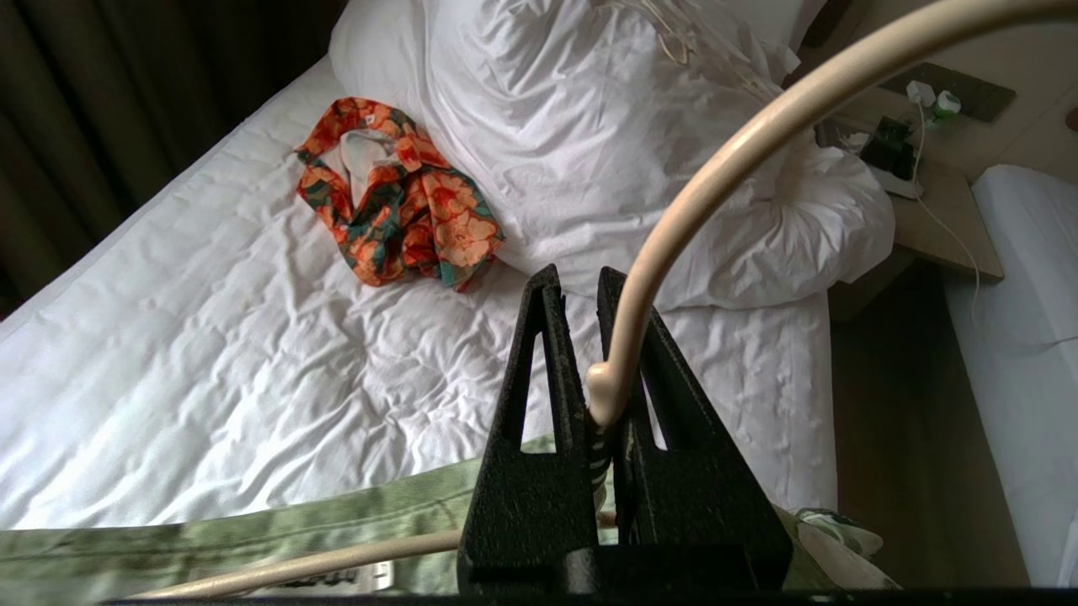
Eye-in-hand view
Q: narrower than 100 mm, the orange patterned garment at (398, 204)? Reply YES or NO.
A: NO
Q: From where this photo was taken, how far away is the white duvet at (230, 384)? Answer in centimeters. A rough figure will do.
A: Roughly 72 cm.
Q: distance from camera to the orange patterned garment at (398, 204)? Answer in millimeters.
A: The camera is 825 mm from the orange patterned garment at (398, 204).
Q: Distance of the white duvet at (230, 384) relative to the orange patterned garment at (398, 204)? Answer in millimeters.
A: I'd say 341 mm.
